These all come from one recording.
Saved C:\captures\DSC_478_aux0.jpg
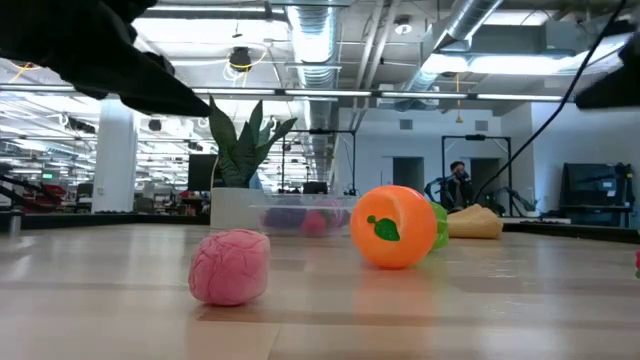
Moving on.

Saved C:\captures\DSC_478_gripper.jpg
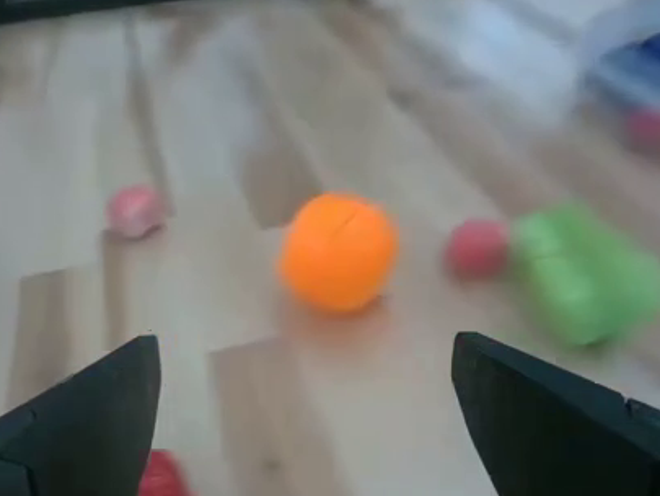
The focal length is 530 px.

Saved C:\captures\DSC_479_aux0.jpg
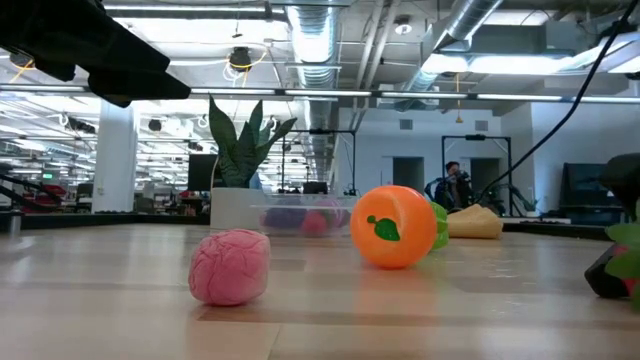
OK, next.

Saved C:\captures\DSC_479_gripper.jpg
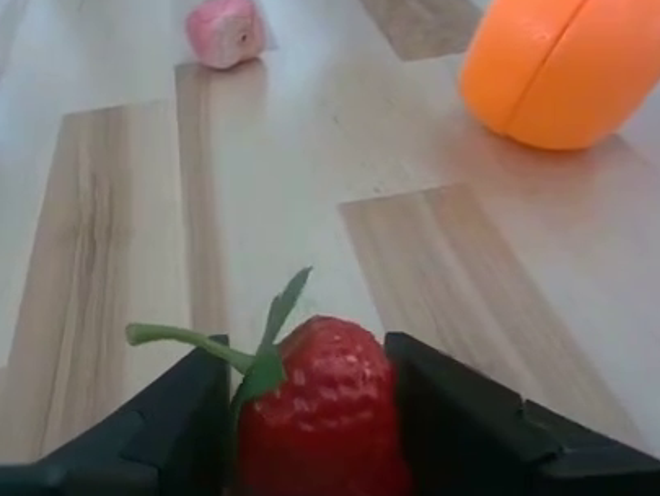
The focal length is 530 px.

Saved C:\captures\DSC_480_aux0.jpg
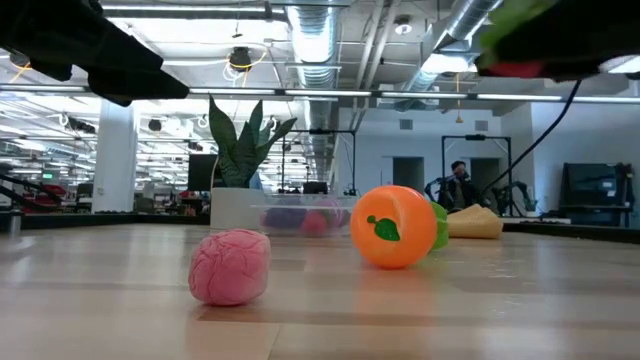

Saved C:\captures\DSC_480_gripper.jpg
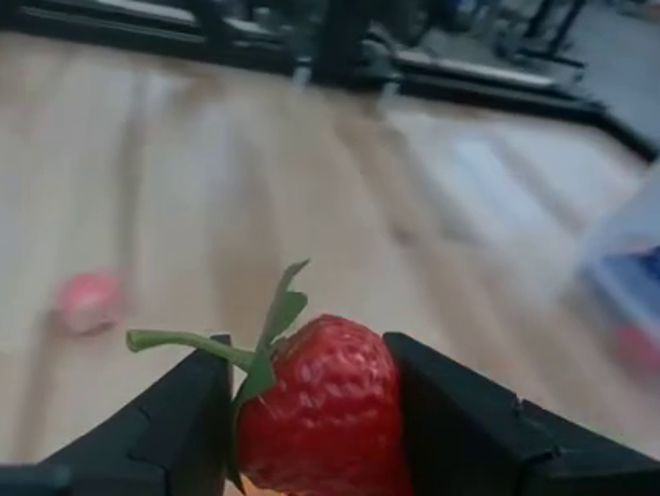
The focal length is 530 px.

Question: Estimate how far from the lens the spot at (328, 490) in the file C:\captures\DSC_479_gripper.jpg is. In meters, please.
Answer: 0.084 metres

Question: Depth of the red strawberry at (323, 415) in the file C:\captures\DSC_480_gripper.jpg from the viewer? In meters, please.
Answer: 0.085 metres

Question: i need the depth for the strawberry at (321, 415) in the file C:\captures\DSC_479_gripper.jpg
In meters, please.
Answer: 0.083 metres

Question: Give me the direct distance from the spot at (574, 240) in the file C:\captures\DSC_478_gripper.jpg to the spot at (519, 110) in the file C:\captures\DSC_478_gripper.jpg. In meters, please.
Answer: 0.187 metres

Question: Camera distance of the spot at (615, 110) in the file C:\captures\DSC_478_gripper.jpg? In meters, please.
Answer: 0.399 metres

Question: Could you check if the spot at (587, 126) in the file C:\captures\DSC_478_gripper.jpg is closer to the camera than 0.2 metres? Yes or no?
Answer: No

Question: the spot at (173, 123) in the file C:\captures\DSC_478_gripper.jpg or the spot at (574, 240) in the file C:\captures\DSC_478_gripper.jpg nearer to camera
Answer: The spot at (574, 240) in the file C:\captures\DSC_478_gripper.jpg

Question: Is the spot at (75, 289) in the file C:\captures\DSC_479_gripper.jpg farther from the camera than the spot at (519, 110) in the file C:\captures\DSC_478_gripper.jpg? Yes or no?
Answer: No

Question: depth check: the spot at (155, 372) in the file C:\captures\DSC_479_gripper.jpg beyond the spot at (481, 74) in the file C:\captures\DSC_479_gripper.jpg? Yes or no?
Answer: No

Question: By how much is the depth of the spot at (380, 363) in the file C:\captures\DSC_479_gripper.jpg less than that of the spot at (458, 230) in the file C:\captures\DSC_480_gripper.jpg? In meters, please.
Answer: 0.327 metres

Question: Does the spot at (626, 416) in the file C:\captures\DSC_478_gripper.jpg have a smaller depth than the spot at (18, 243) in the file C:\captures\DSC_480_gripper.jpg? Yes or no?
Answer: Yes

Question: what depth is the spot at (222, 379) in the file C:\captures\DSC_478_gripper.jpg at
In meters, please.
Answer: 0.218 metres

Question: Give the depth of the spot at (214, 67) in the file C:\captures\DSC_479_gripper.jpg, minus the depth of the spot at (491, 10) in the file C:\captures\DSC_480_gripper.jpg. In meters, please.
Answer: -4.861 metres

